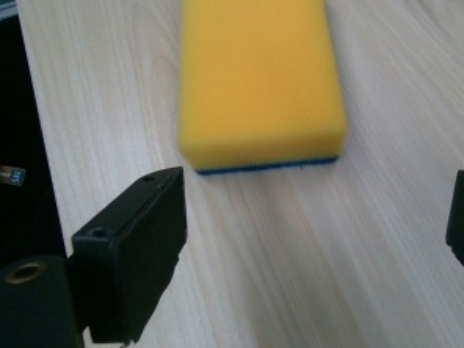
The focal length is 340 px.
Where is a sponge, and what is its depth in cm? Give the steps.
Position in the image: (262, 119)
Endpoints: (181, 72), (336, 72)
Apparent size = 336 - 181 = 155 px
Physical size ≈ 6.8 cm
Depth = focal length * physical size / apparent size = 340 * 6.8 / 155 = 14.9 cm
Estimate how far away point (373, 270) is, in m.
0.151
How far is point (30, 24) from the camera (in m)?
0.207
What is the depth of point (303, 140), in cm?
14.2
